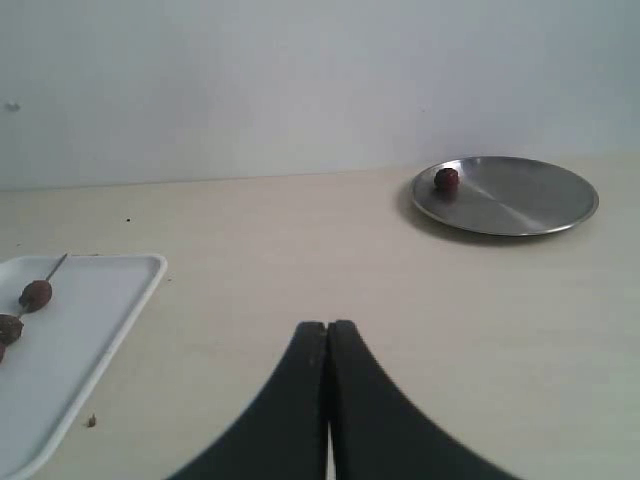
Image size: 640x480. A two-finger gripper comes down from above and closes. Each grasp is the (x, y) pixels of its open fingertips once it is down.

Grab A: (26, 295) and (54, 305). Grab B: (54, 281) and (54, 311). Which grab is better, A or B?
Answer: A

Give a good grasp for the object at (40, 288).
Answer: [[7, 319], [65, 282]]

